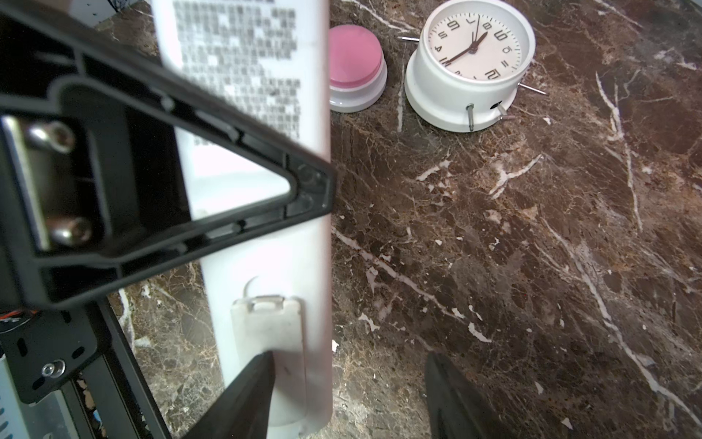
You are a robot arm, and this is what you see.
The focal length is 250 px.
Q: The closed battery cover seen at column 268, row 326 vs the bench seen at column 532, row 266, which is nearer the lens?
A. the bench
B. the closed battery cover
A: B
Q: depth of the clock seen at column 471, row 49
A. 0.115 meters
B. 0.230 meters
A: B
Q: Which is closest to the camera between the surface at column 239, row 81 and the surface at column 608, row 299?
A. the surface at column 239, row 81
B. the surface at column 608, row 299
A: A
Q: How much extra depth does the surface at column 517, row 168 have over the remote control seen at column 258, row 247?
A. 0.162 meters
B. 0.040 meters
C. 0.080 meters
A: A
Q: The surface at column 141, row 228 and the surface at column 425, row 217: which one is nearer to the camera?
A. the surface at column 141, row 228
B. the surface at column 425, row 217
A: A
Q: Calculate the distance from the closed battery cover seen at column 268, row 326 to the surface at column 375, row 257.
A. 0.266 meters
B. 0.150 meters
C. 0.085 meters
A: B
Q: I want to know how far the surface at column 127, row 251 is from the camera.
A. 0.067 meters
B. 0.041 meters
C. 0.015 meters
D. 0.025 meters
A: A
